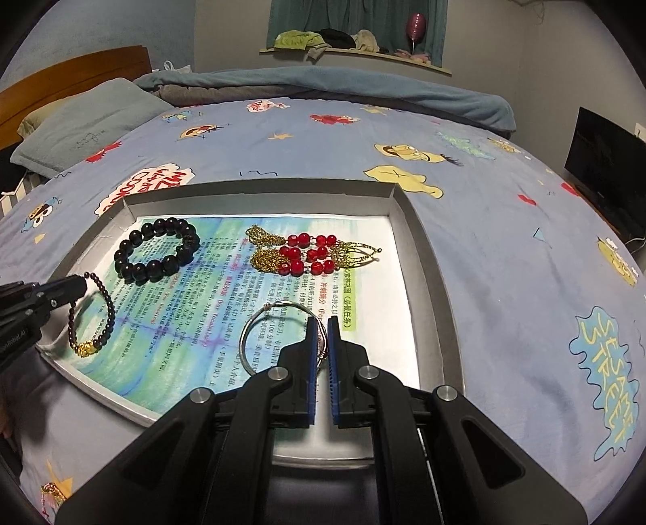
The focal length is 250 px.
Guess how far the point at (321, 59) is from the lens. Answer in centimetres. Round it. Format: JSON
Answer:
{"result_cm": 154}
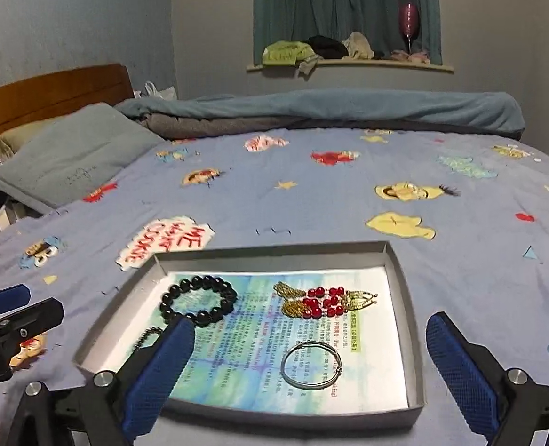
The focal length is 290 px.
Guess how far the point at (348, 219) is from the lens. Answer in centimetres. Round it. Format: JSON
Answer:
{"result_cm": 42}
